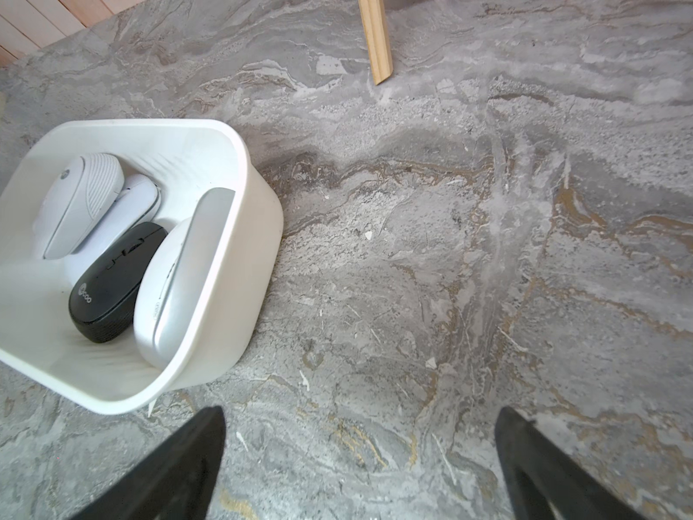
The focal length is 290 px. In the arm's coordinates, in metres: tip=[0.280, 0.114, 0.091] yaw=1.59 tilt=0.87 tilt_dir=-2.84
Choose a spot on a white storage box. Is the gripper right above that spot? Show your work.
White storage box: at (192, 154)
Spot straight below the gripper: (405, 401)
Gap right in the image ≈ -0.150 m
Gap up in the image ≈ 0.162 m
Image right, in the arm's axes = (cos(yaw), sin(yaw)) = (cos(1.59), sin(1.59)) = (-0.019, 1.000)
Image up, in the arm's axes = (-sin(yaw), cos(yaw)) = (-1.000, -0.019)
Move = gap right × image right + gap up × image up = -0.150 × (-0.019, 1.000) + 0.162 × (-1.000, -0.019) = (-0.159, -0.153) m
New position = tip + move = (0.280, 0.114) + (-0.159, -0.153) = (0.121, -0.039) m
Distance to move = √((-0.159)² + (-0.153)²) = 0.221 m
Lined up (within 0.02 m)? 0.221 ≥ 0.02, so no
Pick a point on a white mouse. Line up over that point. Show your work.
White mouse: at (82, 193)
Spot straight below the gripper: (405, 401)
Gap right in the image ≈ -0.242 m
Gap up in the image ≈ 0.138 m
Image right, in the arm's axes = (cos(yaw), sin(yaw)) = (cos(1.59), sin(1.59)) = (-0.019, 1.000)
Image up, in the arm's axes = (-sin(yaw), cos(yaw)) = (-1.000, -0.019)
Move = gap right × image right + gap up × image up = -0.242 × (-0.019, 1.000) + 0.138 × (-1.000, -0.019) = (-0.133, -0.245) m
New position = tip + move = (0.280, 0.114) + (-0.133, -0.245) = (0.147, -0.131) m
Distance to move = √((-0.133)² + (-0.245)²) = 0.279 m
Lined up before the move (within 0.02 m)? 0.279 ≥ 0.02, so no
